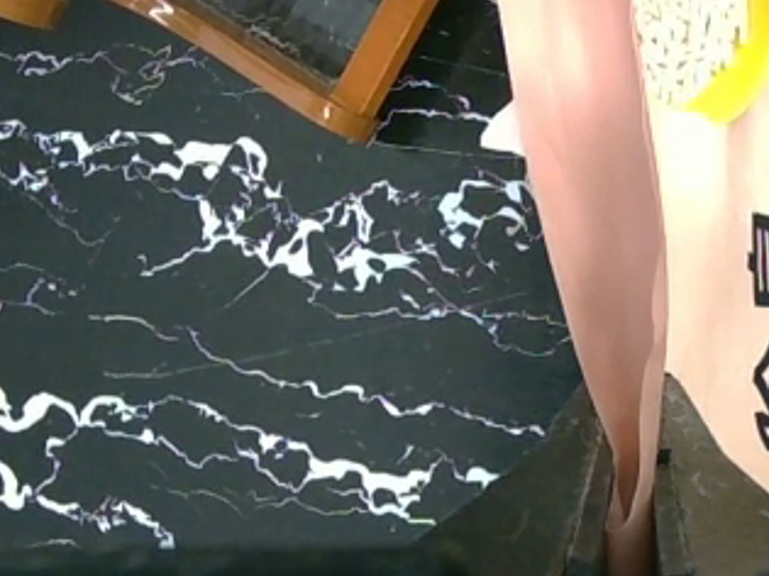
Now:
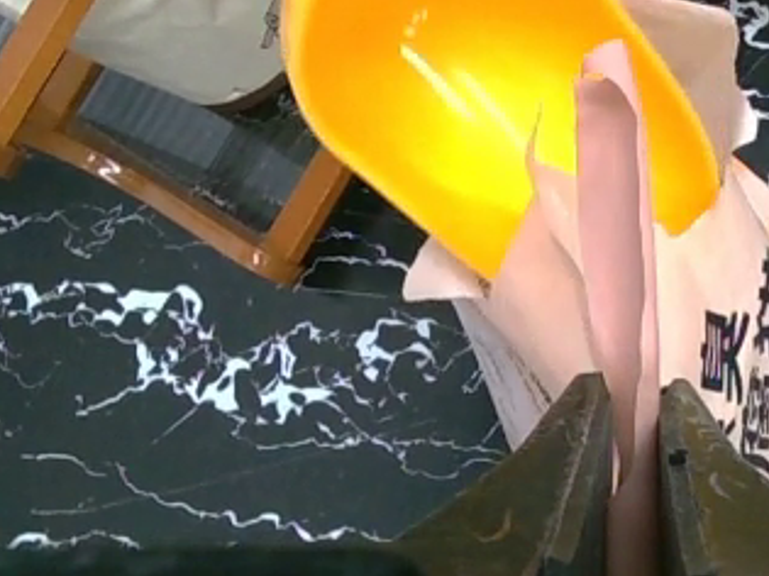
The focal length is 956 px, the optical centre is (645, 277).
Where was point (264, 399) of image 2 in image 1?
[341, 264]
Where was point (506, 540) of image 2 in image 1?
on the gripper
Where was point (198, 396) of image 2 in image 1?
[269, 259]
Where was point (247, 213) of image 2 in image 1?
[313, 57]
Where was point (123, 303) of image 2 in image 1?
[181, 156]
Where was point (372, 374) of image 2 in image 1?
[458, 240]
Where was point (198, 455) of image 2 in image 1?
[273, 321]
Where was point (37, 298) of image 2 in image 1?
[88, 149]
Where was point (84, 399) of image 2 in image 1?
[147, 258]
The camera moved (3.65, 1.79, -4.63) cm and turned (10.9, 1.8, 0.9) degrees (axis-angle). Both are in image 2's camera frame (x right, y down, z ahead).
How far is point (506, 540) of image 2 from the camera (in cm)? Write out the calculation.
Same point in image 1: it moves with the camera, so can't triangulate
Estimated depth ~ 8.2 cm
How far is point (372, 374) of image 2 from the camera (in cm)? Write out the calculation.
Same point in image 1: (458, 240)
Lens distortion: small
Without the rotation = (458, 240) rotated by (-10.9, -1.8, -0.9) degrees = (425, 427)
Shift in x = 425 - 372 = 53 px
Pixels from centre = 425 - 645 = -220 px
Depth = (focal length * move right - pixels from centre * move ahead) / shift = (956 * 3.65 - (-220) * (-4.63)) / 53 = (3489.4 - 1018.6) / 53 = 2470.8 / 53 = 46.6 cm
